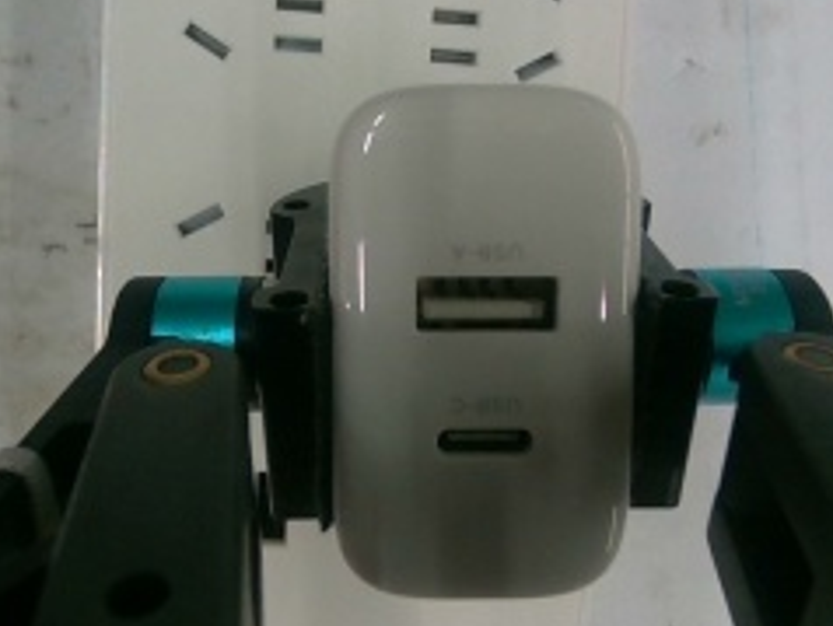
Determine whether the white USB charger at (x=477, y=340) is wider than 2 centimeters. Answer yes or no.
Yes
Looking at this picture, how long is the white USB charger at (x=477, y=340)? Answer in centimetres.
5.5 centimeters
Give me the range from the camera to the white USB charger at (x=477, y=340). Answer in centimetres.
8.0 centimeters
